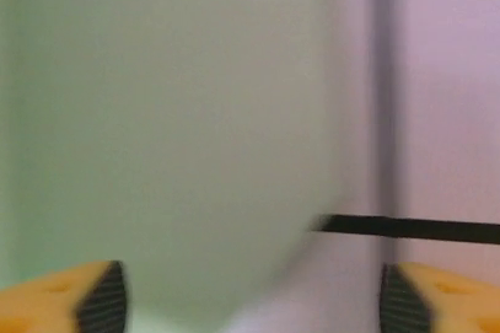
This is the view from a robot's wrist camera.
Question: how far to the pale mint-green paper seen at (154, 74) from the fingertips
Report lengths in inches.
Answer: 2.2 in.

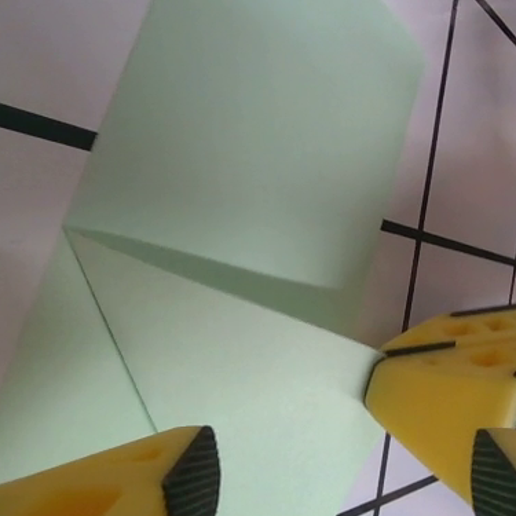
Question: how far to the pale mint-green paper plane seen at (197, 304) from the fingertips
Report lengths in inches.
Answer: 2.1 in.

